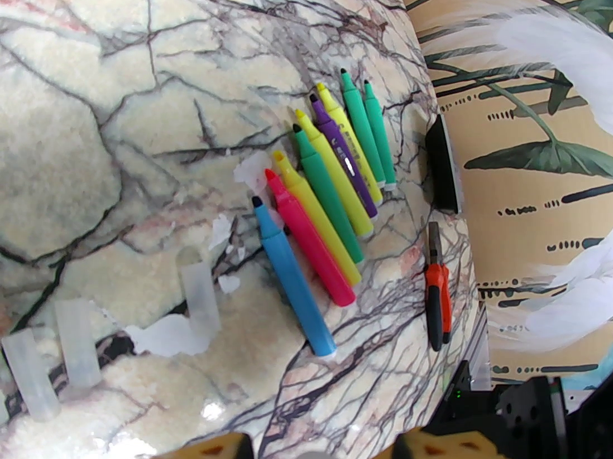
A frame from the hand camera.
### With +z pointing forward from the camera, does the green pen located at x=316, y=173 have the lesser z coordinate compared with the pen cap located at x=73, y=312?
No

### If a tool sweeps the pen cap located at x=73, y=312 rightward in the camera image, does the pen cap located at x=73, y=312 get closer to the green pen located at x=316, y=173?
Yes

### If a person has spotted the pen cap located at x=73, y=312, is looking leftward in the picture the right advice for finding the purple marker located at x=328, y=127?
No

